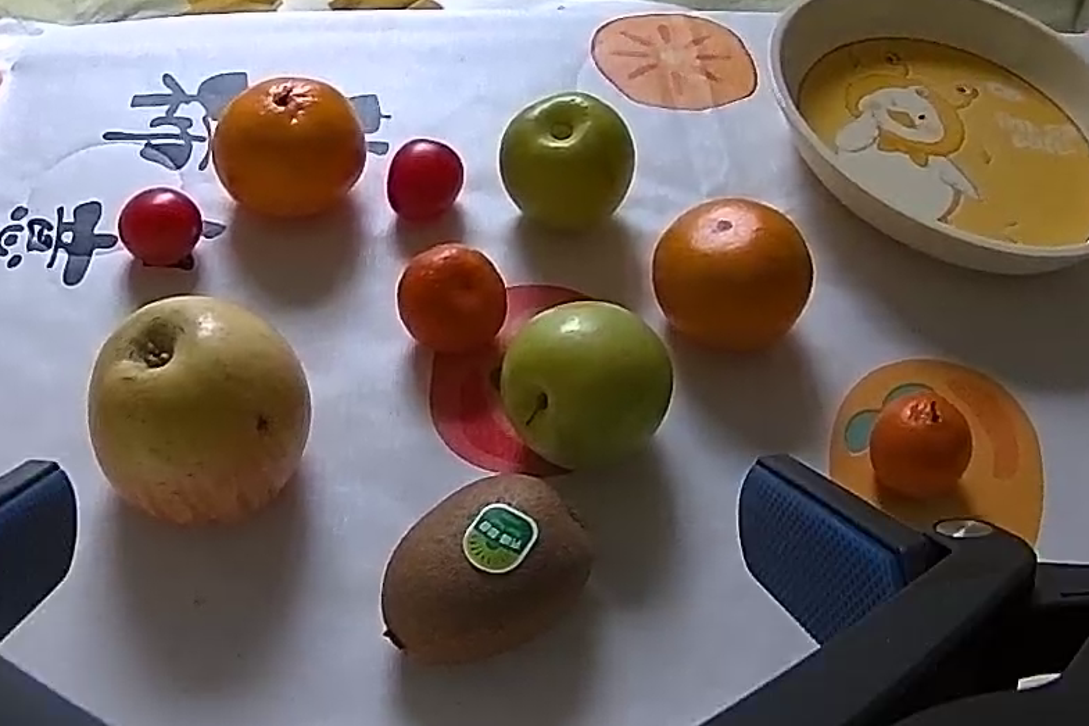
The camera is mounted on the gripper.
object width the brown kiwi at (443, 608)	0.063 meters
